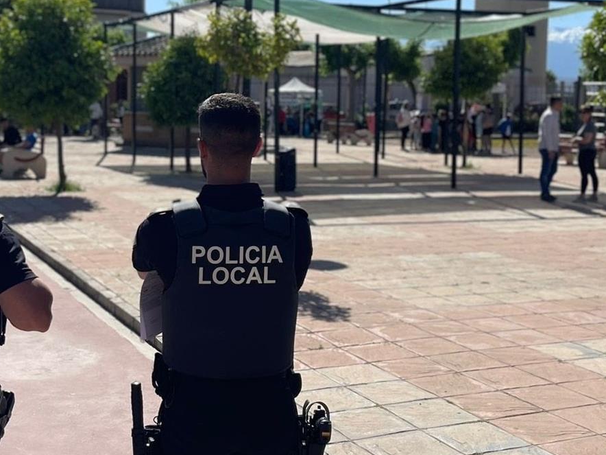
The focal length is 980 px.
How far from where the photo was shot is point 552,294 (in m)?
8.92

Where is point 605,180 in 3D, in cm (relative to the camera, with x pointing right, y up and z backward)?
(639, 102, -2136)

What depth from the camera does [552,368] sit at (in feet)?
21.2

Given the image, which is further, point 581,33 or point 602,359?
point 581,33

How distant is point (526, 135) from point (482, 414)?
32.0 meters

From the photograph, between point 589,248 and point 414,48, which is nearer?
point 589,248

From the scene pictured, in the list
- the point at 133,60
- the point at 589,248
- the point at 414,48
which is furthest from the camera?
the point at 414,48

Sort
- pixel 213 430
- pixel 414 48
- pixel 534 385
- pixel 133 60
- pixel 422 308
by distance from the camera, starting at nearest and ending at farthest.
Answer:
pixel 213 430 → pixel 534 385 → pixel 422 308 → pixel 133 60 → pixel 414 48

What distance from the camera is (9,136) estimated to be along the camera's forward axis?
62.4ft

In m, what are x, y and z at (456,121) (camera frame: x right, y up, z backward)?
(3.24, 2.27, -20.97)

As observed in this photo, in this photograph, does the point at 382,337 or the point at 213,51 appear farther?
the point at 213,51

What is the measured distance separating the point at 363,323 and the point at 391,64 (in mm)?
32247

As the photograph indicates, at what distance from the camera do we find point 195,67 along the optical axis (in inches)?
865

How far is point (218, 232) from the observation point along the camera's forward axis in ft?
8.83

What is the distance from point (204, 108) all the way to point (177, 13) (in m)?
18.2

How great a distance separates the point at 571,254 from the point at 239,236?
916 cm

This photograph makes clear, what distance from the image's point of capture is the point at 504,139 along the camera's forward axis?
32.5 meters

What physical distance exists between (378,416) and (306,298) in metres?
3.04

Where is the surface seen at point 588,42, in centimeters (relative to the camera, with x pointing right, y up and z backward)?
(254, 165, -889)

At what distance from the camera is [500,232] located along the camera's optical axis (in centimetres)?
1303

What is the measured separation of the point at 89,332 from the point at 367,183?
12.8 metres

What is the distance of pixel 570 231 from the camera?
13336 mm

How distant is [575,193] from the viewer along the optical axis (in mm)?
18332
